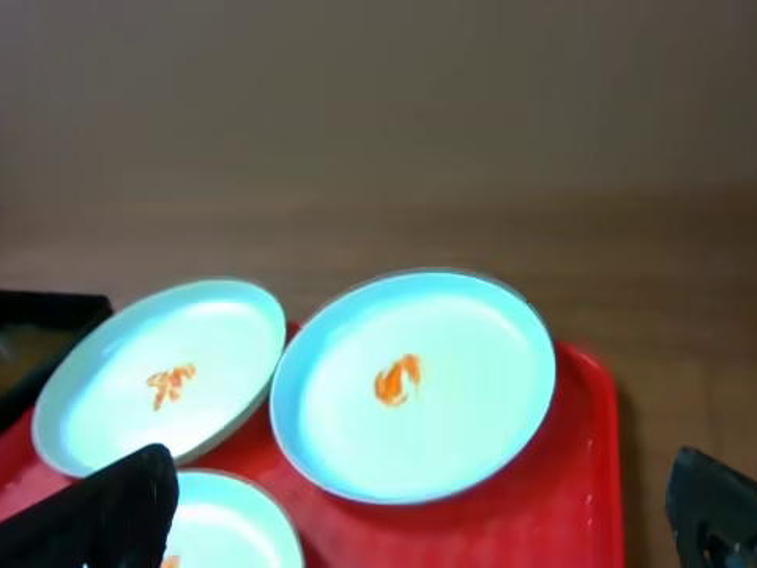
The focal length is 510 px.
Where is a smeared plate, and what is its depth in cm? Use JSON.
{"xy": [399, 452], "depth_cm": 30.7}
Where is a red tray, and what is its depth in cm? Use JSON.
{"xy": [540, 518], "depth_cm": 26.7}
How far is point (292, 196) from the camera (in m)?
0.697
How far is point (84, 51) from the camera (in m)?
0.650
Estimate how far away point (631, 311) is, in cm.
39.9
